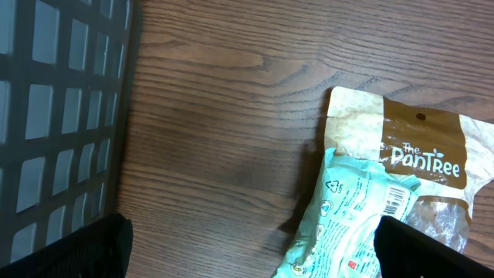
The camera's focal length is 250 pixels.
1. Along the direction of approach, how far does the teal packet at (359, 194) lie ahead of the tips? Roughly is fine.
Estimated 7 centimeters.
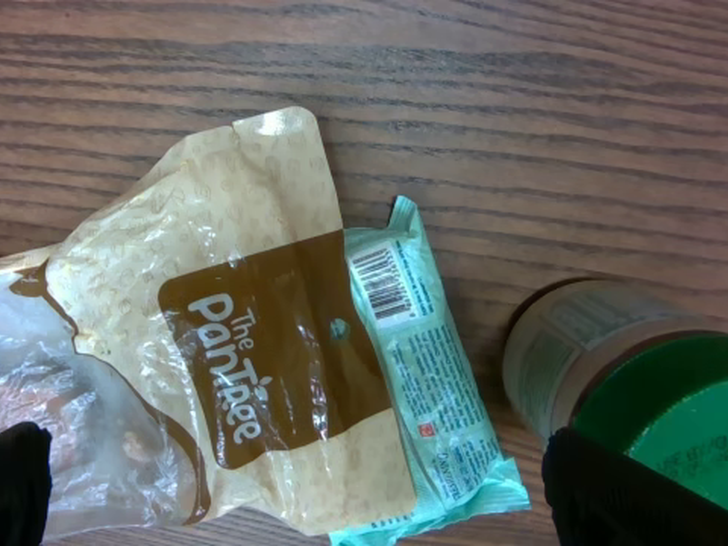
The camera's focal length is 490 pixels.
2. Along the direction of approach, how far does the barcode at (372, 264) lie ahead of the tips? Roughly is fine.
Estimated 9 centimeters.
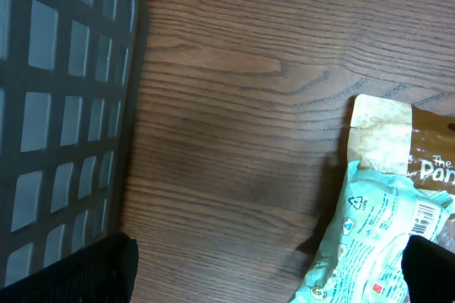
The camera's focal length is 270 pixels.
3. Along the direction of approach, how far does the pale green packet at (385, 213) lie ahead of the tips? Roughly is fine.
Estimated 7 centimeters.
